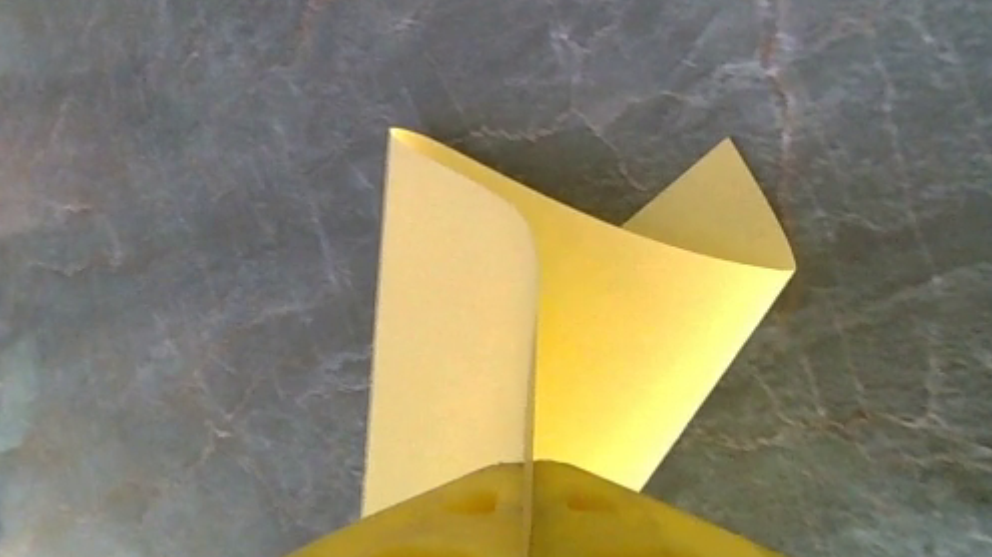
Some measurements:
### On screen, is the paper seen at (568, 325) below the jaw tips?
No.

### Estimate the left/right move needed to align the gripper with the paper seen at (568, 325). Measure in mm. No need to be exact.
It's 5mm right.

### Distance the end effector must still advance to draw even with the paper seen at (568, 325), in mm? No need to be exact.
Roughly 35mm ahead of the tips.

